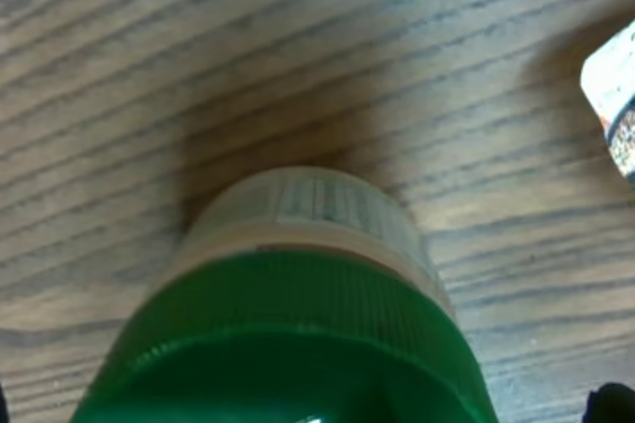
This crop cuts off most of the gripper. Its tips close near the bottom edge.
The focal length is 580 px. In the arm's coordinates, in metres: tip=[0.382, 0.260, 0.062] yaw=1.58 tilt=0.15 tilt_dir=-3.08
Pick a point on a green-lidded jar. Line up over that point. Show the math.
Green-lidded jar: pixel (286, 404)
Spot straight below the gripper: (305, 411)
Error right in the picture: about -0.002 m
Error up in the picture: about 0.012 m
Picture right, in the arm's axes = (cos(yaw), sin(yaw)) = (cos(1.58), sin(1.58)) = (-0.009, 1.000)
Picture up, in the arm's axes = (-sin(yaw), cos(yaw)) = (-1.000, -0.009)
Move = error right * picture right + error up * picture up = -0.002 * (-0.009, 1.000) + 0.012 * (-1.000, -0.009) = (-0.012, -0.002) m
Target = tip + move = (0.382, 0.260) + (-0.012, -0.002) = (0.370, 0.258) m
Distance to move = sqrt((-0.012)^2 + (-0.002)^2) = 0.012 m
Lined up before moving (within 0.02 m)? 0.012 < 0.02, so yes
